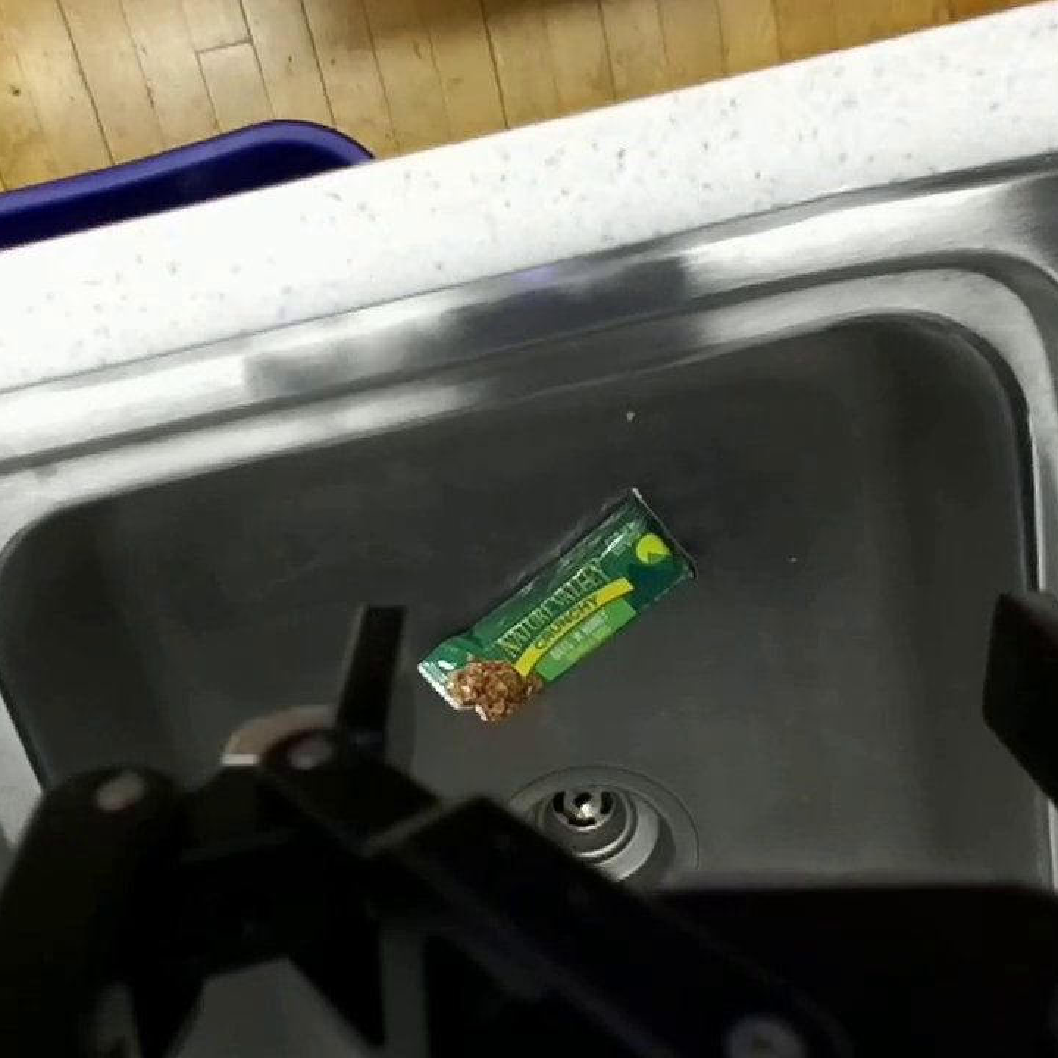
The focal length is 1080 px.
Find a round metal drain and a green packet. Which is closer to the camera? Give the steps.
Round metal drain: pixel (601, 810), depth ≈ 54.3 cm
Green packet: pixel (491, 666), depth ≈ 49.3 cm
Comparison: 49.3 < 54.3
Answer: green packet
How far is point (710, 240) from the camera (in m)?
0.333
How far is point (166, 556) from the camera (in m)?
0.479
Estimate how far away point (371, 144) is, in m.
1.200
